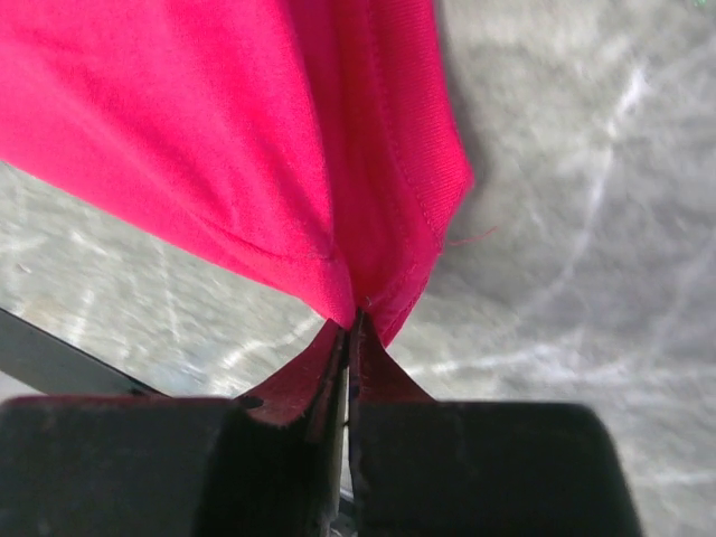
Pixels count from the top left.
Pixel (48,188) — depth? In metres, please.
0.216 metres
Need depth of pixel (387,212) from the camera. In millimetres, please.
144 millimetres
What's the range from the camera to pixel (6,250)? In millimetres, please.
272 millimetres
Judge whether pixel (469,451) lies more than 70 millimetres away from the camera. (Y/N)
N
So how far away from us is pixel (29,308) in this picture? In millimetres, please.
315 millimetres
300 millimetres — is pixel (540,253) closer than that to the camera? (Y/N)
Y
